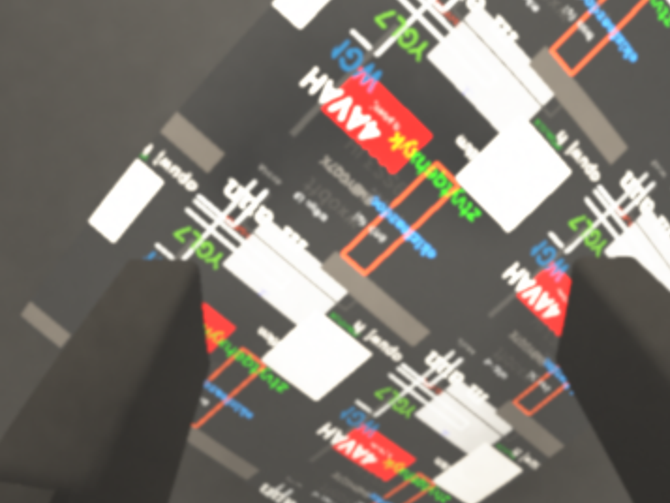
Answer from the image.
**Question:** Point (53, 301) and point (385, 477): how much farther off is the second one in cm?
**Answer:** 2.6 cm

**Question:** How far does the camera sit from the book at pixel (472, 179) in cm?
**Answer:** 13.6 cm

**Question:** If I'm looking through this camera, how far away is point (233, 29) in cm?
**Answer:** 13.3 cm

**Question:** Please tell me the depth of point (496, 310) as seen from the camera. Use cm.
**Answer:** 15.1 cm

